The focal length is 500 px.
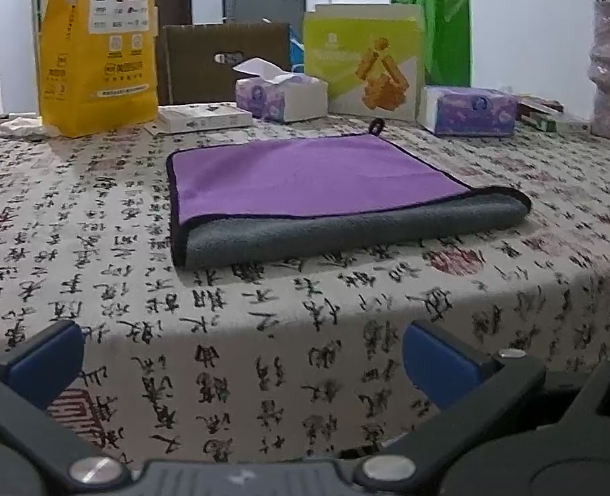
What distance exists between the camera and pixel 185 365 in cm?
27.3

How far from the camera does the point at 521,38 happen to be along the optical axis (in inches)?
45.34

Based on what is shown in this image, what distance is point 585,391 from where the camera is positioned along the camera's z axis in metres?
0.077

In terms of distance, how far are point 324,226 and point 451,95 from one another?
0.444 metres

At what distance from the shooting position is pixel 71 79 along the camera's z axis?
26.98 inches

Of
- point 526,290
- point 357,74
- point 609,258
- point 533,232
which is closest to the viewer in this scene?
point 526,290

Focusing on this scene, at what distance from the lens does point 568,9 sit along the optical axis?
949mm

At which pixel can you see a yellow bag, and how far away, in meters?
(98, 35), 0.663 meters

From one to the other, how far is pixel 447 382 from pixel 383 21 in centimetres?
78.2

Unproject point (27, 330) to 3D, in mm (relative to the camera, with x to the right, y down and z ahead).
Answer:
(-158, 51, 257)

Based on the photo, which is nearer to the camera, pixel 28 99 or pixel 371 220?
pixel 371 220

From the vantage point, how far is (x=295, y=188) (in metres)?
0.478

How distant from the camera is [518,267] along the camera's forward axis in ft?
1.124

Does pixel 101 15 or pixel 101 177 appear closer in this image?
pixel 101 177

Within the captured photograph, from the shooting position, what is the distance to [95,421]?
0.274 m

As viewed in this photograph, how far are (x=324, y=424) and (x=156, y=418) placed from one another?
10.7 centimetres

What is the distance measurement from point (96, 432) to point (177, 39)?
141.1 centimetres

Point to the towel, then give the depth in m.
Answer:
(314, 183), 0.491 m

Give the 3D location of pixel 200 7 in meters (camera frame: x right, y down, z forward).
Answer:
(-1.017, -2.421, 4.571)
